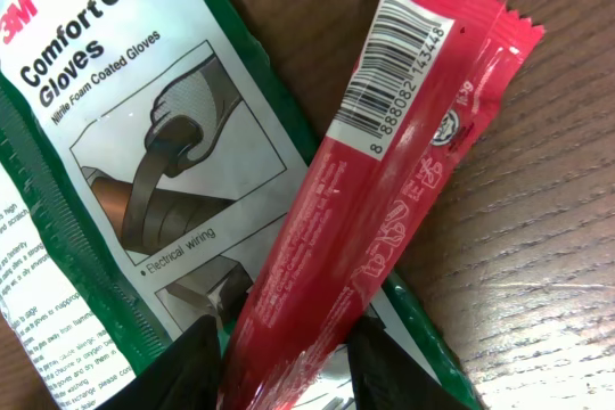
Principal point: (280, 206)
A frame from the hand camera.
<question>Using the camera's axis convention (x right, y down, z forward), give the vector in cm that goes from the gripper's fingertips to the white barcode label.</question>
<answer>2.5, -6.5, -2.8</answer>
